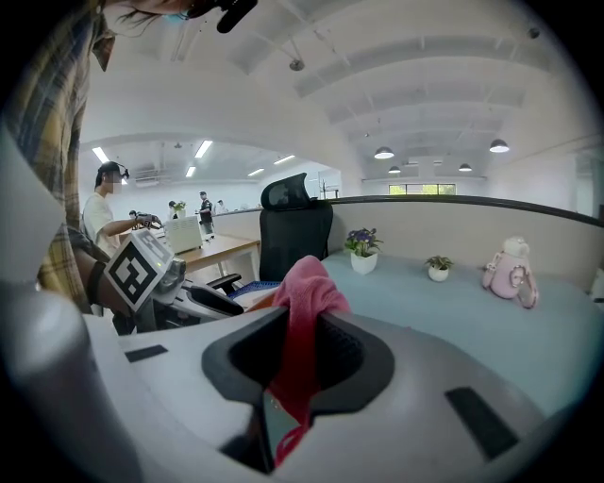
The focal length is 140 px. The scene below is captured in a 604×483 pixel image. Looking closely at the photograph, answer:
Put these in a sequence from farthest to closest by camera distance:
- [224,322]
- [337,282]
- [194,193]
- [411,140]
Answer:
[194,193], [411,140], [337,282], [224,322]

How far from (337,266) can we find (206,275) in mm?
2464

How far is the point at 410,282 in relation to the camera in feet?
1.176

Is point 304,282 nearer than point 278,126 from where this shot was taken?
Yes

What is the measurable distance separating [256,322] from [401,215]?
59.9cm

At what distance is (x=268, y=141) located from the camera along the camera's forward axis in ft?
7.729

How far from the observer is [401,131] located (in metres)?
3.060

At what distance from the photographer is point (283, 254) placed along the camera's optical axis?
761 mm

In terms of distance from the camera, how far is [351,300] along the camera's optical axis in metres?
0.339

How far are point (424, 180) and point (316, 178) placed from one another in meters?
3.893

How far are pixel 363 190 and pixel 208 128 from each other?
5.439 meters

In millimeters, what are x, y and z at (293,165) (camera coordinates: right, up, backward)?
(-364, 2630, -4827)

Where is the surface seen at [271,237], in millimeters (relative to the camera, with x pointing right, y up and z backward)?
(-189, 4, -832)

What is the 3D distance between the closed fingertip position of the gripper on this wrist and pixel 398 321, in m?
0.280

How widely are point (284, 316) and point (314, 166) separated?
539.5 cm

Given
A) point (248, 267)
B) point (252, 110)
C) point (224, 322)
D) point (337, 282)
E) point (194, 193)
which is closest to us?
point (224, 322)

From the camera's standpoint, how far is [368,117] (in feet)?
9.520

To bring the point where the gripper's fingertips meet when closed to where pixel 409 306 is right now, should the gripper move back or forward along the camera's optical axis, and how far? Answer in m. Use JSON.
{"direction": "forward", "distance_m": 0.169}

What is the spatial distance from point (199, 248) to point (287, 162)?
15.235ft

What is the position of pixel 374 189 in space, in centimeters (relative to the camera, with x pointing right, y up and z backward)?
(285.1, 195.9, -519.5)

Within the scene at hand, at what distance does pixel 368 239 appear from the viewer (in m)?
0.419

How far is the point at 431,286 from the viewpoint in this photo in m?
0.317

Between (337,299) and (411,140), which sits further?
(411,140)

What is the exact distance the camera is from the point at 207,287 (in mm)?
218

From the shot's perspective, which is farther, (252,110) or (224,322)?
(252,110)

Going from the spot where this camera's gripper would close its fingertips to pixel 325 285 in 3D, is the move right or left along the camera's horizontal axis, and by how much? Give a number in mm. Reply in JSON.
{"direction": "right", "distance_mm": 23}

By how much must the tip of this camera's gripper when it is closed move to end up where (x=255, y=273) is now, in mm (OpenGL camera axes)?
(-401, -248, -1055)
